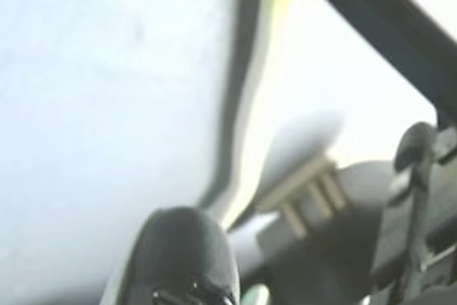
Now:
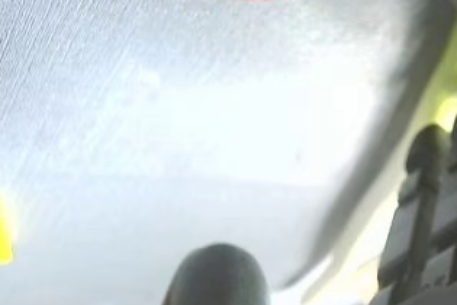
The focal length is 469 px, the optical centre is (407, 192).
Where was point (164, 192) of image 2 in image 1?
out of view
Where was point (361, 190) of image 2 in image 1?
[242, 87]
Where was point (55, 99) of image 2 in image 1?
out of view
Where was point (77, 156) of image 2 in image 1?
out of view
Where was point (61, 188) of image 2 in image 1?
out of view
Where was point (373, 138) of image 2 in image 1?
[231, 14]
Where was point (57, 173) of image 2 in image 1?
out of view
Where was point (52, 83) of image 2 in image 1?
out of view
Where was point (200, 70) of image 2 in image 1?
out of view
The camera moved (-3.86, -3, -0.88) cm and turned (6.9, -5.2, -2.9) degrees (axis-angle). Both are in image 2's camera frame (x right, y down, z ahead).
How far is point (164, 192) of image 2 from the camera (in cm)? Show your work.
Same point in image 1: out of view, so can't triangulate
Depth ~ 20.4 cm
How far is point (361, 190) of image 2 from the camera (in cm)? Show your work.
Same point in image 1: (242, 87)
Lens distortion: small
Without the rotation = (242, 87) rotated by (-6.9, 5.2, 2.9) degrees = (295, 140)
Parallax in x = 295 - 361 = -66 px
Pixels from centre = 295 - 407 = -112 px
Depth = (focal length * move right - pixels from centre * move ahead) / parallax = (469 * (-3.86) - (-112) * (-0.88)) / (-66) = (-1810.34 - 98.56) / (-66) = -1908.9 / (-66) = 28.9 cm
